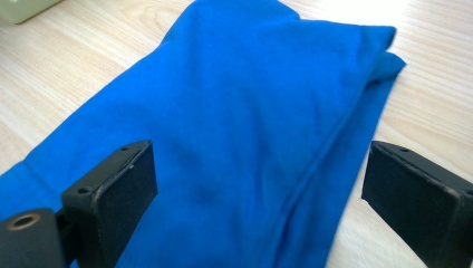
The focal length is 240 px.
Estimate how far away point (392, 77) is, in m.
0.18
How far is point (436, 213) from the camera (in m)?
0.06
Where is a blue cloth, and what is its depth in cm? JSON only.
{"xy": [245, 123], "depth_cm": 15.2}
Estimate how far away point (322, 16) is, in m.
0.22
